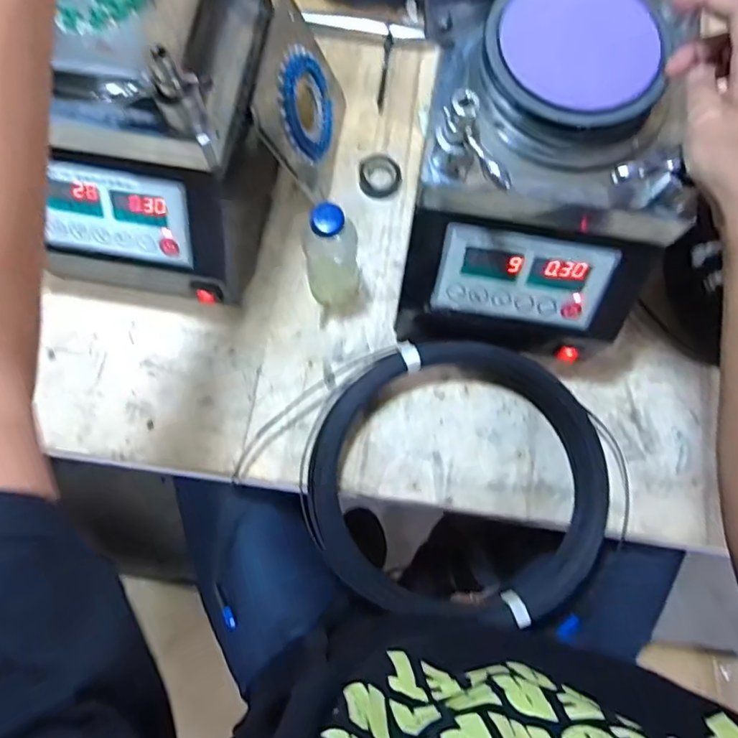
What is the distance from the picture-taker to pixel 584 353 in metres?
0.597

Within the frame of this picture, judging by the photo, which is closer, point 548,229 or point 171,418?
point 548,229

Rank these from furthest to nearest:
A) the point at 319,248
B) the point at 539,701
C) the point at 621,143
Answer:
the point at 319,248
the point at 621,143
the point at 539,701

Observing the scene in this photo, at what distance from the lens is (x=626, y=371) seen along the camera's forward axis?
657mm

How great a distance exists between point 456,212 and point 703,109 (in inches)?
7.45

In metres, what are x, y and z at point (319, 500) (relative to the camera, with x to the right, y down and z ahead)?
(-0.051, 0.137, 0.581)

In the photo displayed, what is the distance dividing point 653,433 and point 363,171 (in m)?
0.468

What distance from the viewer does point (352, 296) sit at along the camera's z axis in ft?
2.204

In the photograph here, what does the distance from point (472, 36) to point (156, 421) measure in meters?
0.498

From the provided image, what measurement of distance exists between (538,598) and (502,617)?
0.041 meters

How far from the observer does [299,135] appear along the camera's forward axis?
61.2cm

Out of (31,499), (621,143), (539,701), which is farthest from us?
(621,143)

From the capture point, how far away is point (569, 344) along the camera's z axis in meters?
0.589

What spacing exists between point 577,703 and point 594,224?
40.3cm

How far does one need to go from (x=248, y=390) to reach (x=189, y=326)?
4.14 inches

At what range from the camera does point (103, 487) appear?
3.933 ft

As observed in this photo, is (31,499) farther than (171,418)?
No

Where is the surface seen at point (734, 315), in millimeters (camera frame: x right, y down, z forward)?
(252, -37, 384)

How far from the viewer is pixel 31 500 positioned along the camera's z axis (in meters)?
0.209

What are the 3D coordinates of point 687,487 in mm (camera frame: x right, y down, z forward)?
(354, 132, 620)

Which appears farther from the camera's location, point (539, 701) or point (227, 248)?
point (227, 248)

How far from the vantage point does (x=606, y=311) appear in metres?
0.536

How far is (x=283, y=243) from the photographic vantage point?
683mm
